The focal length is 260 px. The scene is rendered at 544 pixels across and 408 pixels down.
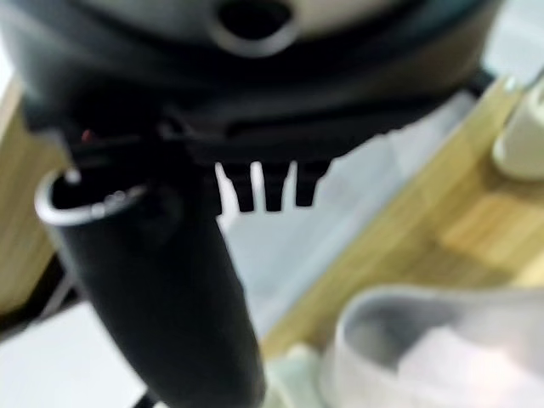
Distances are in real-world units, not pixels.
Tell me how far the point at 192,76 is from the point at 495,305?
201mm

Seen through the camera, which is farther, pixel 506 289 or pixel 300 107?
pixel 506 289

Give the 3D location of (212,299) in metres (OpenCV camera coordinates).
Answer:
(-0.014, 0.022, 0.064)

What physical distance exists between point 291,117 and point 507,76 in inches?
13.54

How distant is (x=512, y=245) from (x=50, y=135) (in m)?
0.317

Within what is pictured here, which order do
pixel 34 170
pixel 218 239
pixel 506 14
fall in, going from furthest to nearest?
1. pixel 506 14
2. pixel 34 170
3. pixel 218 239

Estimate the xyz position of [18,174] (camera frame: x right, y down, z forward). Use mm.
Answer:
(-185, -27, 187)

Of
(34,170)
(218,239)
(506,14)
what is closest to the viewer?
(218,239)

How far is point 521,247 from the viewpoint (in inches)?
8.58

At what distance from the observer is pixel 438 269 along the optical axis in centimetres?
27.2

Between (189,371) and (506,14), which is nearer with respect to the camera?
(189,371)

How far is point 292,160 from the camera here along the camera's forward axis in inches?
2.53

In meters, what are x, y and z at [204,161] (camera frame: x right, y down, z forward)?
(-0.016, -0.012, 0.063)

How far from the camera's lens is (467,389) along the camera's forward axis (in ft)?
0.458

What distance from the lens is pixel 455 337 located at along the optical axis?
0.162m

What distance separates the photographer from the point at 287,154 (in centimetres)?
6.2

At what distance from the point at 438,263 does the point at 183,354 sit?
0.945ft

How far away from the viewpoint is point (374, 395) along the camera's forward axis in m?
0.145

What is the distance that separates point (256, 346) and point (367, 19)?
90 mm

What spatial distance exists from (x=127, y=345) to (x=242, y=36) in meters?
0.069

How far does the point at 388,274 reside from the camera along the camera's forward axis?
0.281 m

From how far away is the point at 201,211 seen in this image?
0.060 metres
